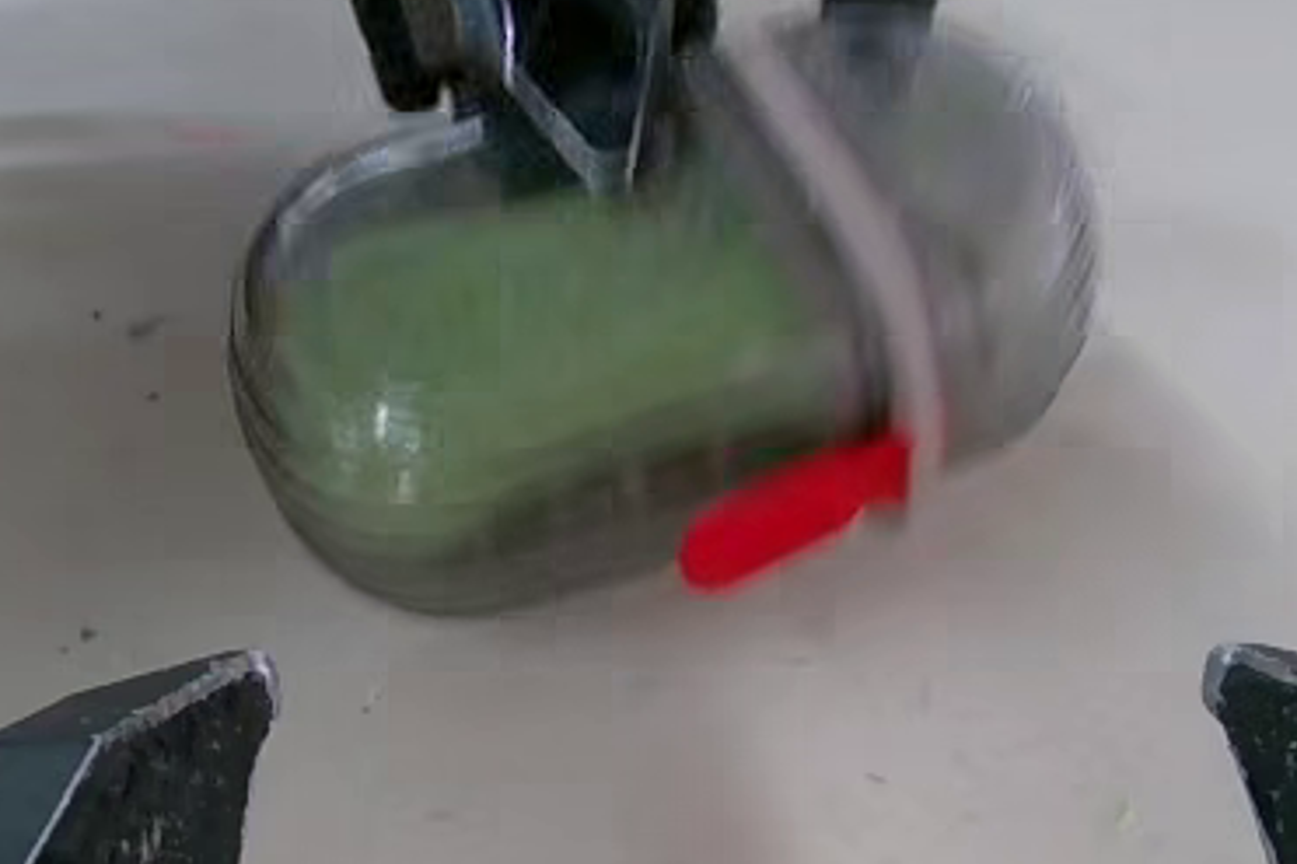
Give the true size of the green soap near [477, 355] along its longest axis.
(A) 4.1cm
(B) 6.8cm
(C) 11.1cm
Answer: (B) 6.8cm
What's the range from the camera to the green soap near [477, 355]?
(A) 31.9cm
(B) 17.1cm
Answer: (B) 17.1cm
